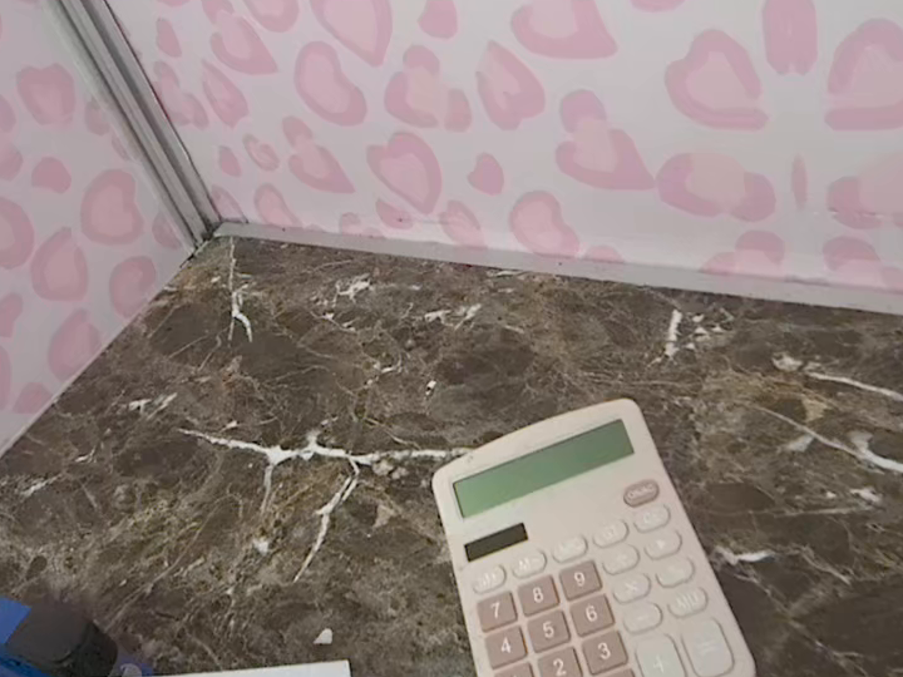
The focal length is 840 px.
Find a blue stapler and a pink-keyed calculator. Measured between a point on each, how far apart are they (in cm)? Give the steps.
Blue stapler: pixel (35, 646), depth: about 44.5 cm
Pink-keyed calculator: pixel (603, 635), depth: about 38.7 cm
Offset in the image plane: about 28.9 cm
Depth offset = 44.5 - 38.7 = 5.8 cm
Total distance = sqrt(offset in the image plane^2 + depth offset^2) = sqrt(28.9^2 + 5.8^2) = 29.5 cm
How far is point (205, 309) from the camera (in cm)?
74.5
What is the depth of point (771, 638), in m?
0.381
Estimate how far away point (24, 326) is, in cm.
77.4
